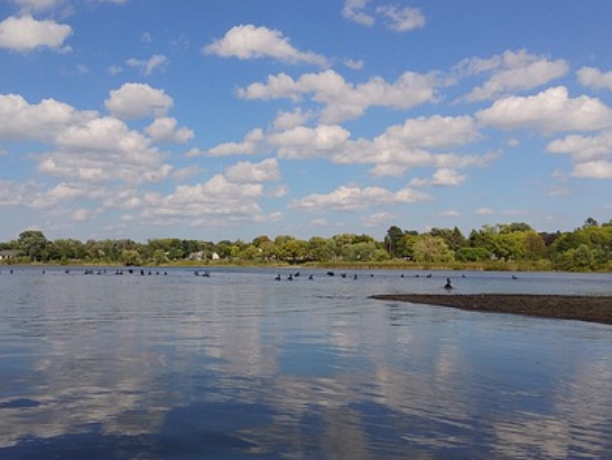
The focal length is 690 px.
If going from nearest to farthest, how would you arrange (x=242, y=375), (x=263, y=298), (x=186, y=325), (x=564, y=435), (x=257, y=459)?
1. (x=257, y=459)
2. (x=564, y=435)
3. (x=242, y=375)
4. (x=186, y=325)
5. (x=263, y=298)

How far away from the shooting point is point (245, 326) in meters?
37.0

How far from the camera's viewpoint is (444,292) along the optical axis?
260 feet

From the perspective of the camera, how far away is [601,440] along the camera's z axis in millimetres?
14153

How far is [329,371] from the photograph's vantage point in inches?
871

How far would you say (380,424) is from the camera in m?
15.0

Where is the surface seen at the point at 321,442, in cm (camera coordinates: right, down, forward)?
(30, 415, 1341)

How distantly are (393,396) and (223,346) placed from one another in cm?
1161

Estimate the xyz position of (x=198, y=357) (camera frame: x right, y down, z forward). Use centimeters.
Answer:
(-393, 468, 2494)

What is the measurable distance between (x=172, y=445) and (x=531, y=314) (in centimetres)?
3962

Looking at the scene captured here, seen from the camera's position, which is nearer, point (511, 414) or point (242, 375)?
point (511, 414)

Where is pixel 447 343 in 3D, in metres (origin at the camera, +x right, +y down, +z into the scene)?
(6.20, 5.01, 30.37)

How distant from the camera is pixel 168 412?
1580cm

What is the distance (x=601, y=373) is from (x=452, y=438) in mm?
11276

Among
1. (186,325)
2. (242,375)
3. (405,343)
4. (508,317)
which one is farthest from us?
(508,317)

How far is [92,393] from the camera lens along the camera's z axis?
17.8m

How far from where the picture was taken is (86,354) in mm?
25162

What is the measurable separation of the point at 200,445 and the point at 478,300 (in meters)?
50.2

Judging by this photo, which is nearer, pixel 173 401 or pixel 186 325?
pixel 173 401

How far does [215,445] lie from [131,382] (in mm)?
7320

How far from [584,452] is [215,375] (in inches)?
449

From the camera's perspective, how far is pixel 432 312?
49.1 metres
